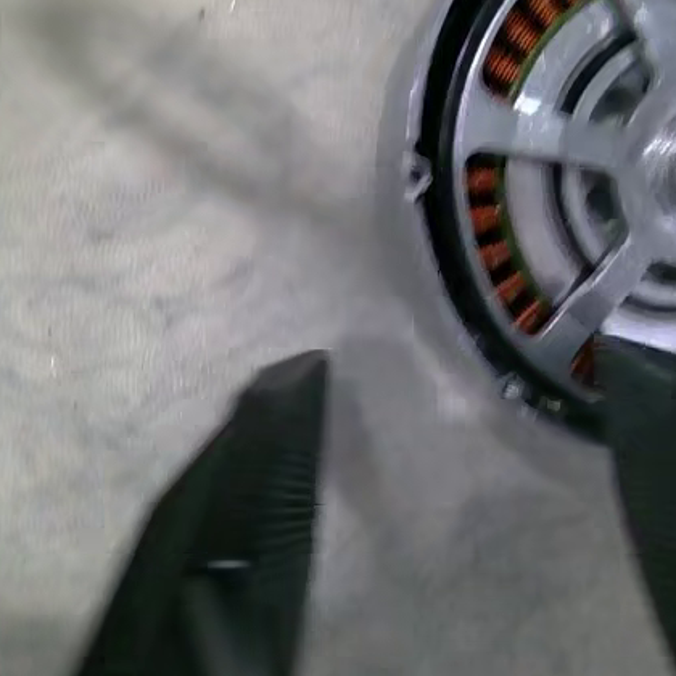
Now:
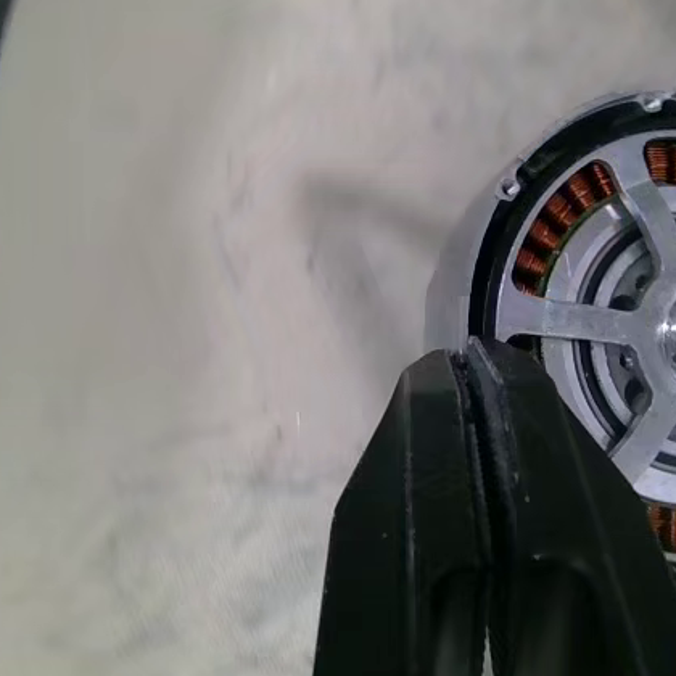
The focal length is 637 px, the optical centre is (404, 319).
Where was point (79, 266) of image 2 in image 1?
out of view
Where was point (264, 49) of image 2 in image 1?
out of view
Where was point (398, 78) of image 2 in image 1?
out of view
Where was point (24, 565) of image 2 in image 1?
out of view
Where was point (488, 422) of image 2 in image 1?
on the gripper
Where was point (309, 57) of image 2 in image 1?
out of view
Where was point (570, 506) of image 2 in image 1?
on the gripper
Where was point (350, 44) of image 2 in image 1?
out of view
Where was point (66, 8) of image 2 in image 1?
out of view
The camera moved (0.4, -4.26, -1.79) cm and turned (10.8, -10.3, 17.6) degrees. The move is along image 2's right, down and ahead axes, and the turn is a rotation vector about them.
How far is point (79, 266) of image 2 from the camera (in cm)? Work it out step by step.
Match in image 1: out of view, so can't triangulate
Depth: about 15.3 cm
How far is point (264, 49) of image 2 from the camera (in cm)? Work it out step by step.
Match in image 1: out of view, so can't triangulate
Depth: about 16.5 cm
